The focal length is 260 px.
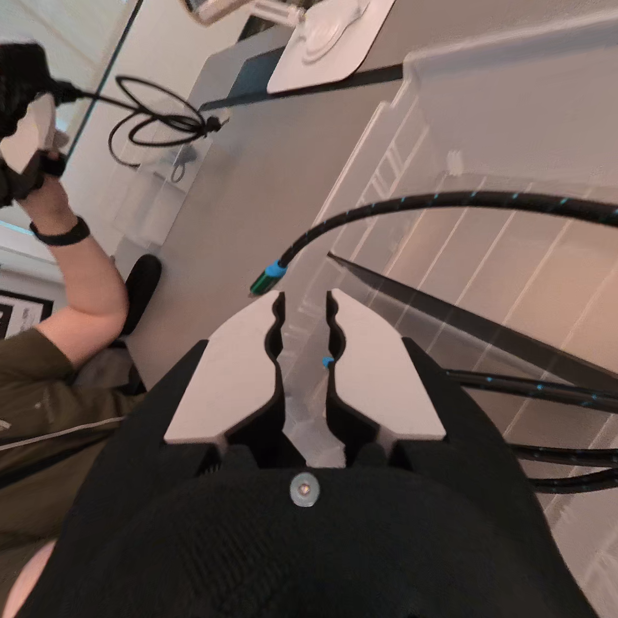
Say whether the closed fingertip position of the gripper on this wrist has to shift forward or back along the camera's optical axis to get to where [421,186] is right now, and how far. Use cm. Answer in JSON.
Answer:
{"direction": "forward", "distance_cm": 9.7}

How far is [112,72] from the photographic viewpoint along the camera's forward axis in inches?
84.50

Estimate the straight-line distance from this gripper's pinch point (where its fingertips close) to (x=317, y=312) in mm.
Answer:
82

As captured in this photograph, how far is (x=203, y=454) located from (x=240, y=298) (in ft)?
1.105

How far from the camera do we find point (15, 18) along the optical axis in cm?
179.2

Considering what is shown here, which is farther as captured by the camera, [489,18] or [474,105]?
[489,18]

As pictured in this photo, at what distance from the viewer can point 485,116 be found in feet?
0.606

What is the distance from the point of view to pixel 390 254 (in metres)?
0.257

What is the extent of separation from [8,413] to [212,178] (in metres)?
0.522

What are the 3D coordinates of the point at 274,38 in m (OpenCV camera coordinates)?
(-0.072, -0.562, 0.539)

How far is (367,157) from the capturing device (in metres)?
0.190

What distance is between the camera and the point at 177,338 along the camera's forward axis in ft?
1.507

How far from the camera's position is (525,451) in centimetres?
12.4

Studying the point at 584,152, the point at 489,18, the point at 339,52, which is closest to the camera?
the point at 584,152

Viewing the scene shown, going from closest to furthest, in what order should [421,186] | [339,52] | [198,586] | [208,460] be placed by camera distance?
[198,586], [208,460], [421,186], [339,52]

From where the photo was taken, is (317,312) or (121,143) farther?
(121,143)

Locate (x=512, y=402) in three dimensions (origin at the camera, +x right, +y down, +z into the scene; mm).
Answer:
(142, 65, 180)

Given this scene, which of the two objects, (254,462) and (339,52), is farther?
(339,52)

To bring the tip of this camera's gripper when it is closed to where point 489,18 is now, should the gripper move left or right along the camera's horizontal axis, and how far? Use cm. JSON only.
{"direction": "right", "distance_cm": 18.5}

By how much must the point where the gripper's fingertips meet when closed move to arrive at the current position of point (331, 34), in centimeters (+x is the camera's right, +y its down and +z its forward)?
(3.6, -42.2, 26.1)

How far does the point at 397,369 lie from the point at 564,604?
51mm

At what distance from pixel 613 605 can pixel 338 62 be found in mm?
570

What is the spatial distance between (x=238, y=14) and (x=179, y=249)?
3.380m

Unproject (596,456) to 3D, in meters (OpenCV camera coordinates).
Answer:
(0.119, 0.061, 0.107)

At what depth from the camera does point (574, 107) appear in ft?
0.500

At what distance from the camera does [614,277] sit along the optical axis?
0.548 feet

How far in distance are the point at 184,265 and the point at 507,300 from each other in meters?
0.517
